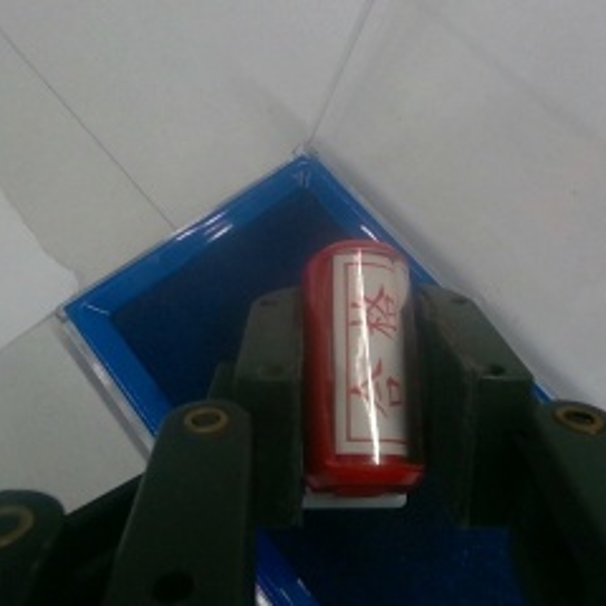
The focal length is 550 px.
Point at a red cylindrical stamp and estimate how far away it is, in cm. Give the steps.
Location: (357, 279)
Endpoints: (357, 240), (364, 495)
Size in the image = √((364 − 357)² + (495 − 240)²) = 255 px
Actual size ≈ 4.3 cm
Depth = focal length × actual size / size in the image = 550 × 4.3 / 255 = 9.3 cm
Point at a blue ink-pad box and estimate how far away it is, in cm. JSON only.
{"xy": [155, 321], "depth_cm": 14.2}
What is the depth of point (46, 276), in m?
0.162
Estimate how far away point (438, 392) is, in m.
0.083
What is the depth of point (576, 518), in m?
0.056
